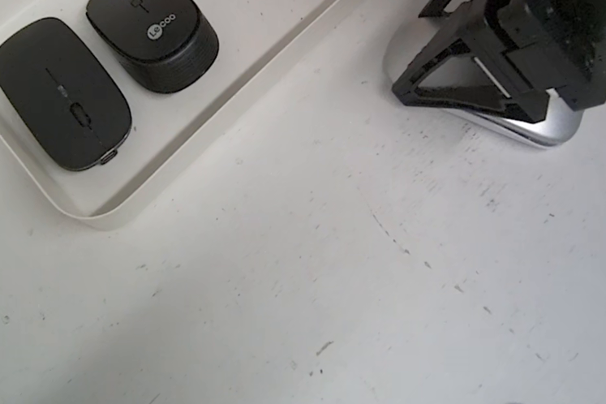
> If you covered the left half of this photo with your hand, would most of the black mouse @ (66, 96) still be visible?
A) yes
B) no
B) no
> To tow the black mouse toward the nearer side edge of the picture, do you pull it right?
A) no
B) yes
A) no
